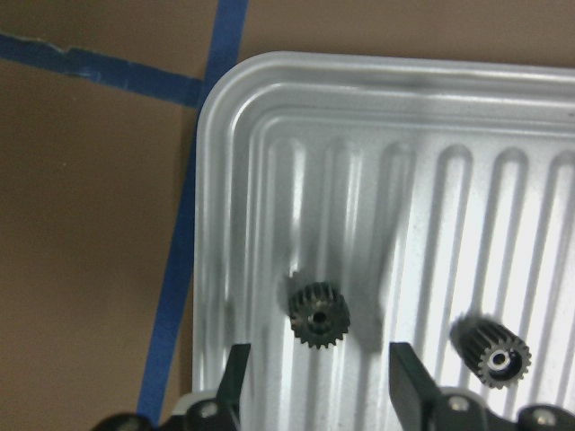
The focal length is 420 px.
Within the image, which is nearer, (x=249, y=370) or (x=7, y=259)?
(x=249, y=370)

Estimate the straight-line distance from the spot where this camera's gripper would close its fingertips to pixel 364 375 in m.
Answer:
0.02

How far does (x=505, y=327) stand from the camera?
160mm

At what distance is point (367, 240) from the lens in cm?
15.4

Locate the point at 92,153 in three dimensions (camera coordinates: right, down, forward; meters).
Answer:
(-0.072, -0.022, 0.149)

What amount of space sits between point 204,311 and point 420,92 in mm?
110

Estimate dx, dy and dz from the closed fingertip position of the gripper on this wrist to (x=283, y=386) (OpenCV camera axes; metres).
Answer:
(-0.015, 0.009, 0.006)

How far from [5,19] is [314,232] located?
0.13 m

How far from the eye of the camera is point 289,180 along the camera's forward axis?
0.492ft

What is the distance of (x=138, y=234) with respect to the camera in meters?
0.15

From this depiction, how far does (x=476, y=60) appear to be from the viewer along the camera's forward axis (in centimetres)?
14.4

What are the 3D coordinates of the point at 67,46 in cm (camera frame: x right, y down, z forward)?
(-7.8, -5.7, 14.3)

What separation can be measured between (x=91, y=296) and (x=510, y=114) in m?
0.17

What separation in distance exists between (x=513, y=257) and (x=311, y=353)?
85 millimetres

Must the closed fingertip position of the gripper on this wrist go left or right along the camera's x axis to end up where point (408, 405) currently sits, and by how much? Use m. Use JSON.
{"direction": "right", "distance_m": 0.021}

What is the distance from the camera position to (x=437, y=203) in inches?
5.98

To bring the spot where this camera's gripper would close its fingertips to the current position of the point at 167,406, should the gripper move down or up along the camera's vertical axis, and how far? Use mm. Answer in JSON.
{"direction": "down", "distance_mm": 19}

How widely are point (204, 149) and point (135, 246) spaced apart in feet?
0.16

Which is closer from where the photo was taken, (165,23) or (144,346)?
(165,23)

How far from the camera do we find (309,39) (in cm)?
14.3

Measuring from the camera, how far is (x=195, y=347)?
0.519 ft

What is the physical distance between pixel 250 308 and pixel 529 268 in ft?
0.35

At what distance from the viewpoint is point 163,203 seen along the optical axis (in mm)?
153

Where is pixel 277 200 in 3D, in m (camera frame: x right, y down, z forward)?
(-0.006, -0.004, 0.151)
